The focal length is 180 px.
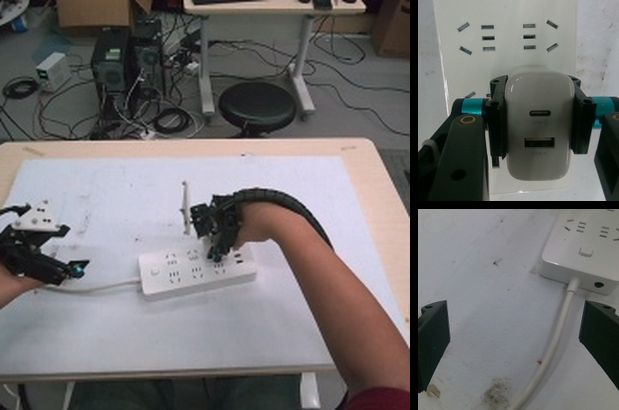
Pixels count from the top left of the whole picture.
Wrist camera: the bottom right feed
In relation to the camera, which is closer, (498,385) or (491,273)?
(498,385)

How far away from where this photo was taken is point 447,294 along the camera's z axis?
21.8 centimetres

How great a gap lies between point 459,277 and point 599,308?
0.179 m

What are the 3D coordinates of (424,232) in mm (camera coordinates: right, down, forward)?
(-144, -119, 263)

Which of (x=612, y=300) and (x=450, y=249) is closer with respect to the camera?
(x=612, y=300)

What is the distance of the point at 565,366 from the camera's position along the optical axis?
183mm

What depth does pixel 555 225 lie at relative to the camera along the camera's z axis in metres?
0.221

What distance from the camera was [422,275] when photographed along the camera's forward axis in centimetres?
23.0

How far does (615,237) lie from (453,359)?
0.726 ft

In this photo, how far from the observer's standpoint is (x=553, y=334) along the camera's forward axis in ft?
0.626

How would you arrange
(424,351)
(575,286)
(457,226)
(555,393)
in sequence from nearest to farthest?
1. (424,351)
2. (555,393)
3. (575,286)
4. (457,226)

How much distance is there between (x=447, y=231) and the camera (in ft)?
0.862

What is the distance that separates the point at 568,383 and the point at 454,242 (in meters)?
0.230

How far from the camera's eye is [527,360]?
185 millimetres

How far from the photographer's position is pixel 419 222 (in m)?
0.273

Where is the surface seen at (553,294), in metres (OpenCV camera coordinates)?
(0.040, -0.017, 0.216)

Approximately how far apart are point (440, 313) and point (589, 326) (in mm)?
82
